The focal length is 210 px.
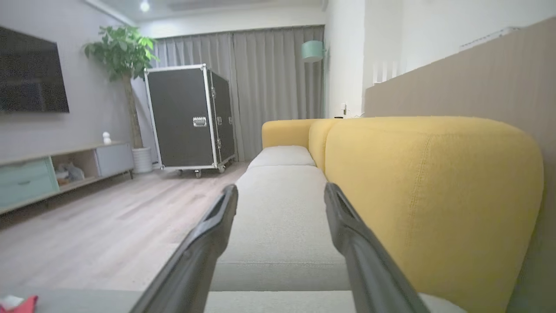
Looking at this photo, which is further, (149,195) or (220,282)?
(149,195)

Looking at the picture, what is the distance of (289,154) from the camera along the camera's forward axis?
2.060 metres

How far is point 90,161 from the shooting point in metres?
2.263

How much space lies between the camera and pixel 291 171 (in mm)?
1379

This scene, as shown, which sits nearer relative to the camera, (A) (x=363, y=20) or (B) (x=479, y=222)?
(B) (x=479, y=222)

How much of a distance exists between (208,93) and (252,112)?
3.908 feet

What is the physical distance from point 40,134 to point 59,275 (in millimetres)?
1826

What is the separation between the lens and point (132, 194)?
2.204 meters

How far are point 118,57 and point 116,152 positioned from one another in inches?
48.84

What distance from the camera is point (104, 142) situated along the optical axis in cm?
261.1

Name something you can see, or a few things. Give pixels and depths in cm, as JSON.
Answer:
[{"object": "green plant", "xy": [122, 52], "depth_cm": 260.7}]

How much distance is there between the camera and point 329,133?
57.92 inches

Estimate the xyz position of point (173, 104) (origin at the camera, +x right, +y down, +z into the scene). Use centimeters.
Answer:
(-121.0, -80.1, 246.2)

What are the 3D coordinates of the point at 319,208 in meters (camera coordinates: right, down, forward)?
(0.154, 0.130, 0.803)

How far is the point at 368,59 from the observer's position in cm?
156.7

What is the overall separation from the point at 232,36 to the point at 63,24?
2058 mm

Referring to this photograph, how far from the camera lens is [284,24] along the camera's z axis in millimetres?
3216

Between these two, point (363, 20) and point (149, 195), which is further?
point (149, 195)
